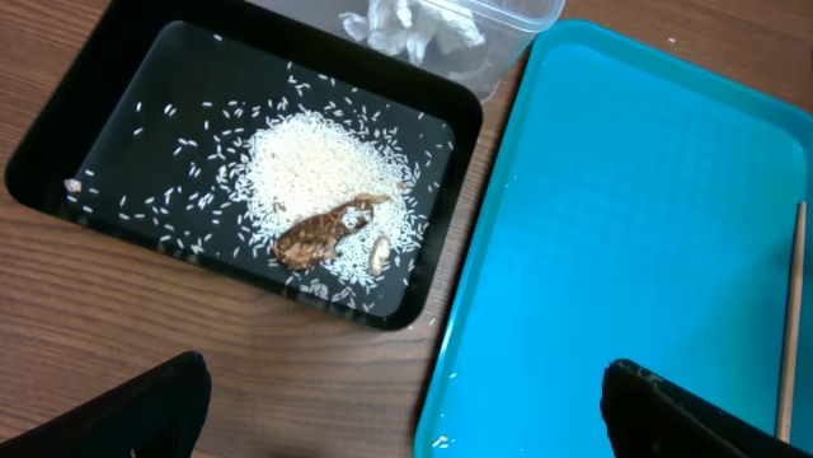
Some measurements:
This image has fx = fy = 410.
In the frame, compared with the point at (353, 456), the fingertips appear higher.
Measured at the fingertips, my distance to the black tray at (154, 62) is 330 mm.
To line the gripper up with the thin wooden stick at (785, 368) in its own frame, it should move 307 mm to the right and 175 mm down.
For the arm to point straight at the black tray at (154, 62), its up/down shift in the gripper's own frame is 49 mm up.
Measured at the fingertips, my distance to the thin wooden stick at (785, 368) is 397 mm.
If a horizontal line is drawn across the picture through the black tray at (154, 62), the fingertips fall below it.
